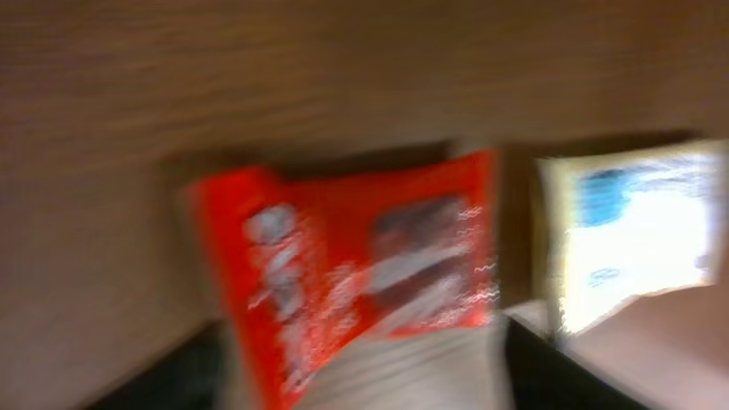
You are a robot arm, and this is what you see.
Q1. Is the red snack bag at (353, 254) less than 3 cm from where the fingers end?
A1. no

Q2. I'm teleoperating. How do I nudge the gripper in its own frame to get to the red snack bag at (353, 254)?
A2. left by 0.5 cm, then down by 2.7 cm, then forward by 7.9 cm

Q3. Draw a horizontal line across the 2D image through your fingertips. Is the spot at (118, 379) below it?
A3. yes

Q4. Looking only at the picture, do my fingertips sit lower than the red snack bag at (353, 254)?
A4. yes

